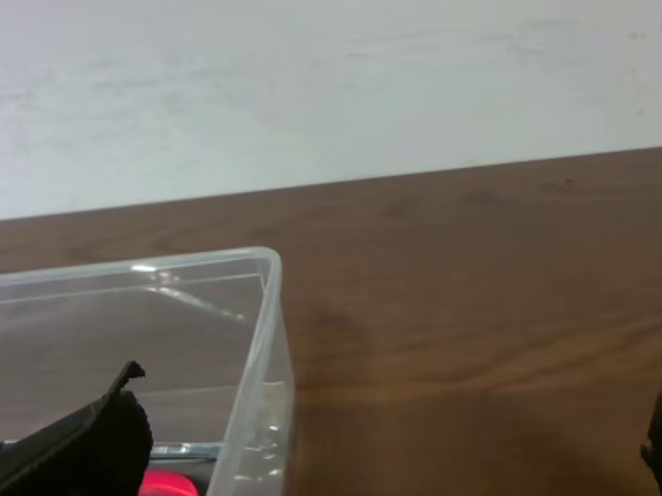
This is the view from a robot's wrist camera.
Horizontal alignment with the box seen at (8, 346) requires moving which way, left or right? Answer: Left.
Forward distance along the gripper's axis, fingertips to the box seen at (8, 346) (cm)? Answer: 19.5 centimeters.
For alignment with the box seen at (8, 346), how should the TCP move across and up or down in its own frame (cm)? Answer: 24.2 centimeters to the left, then 12.3 centimeters down.
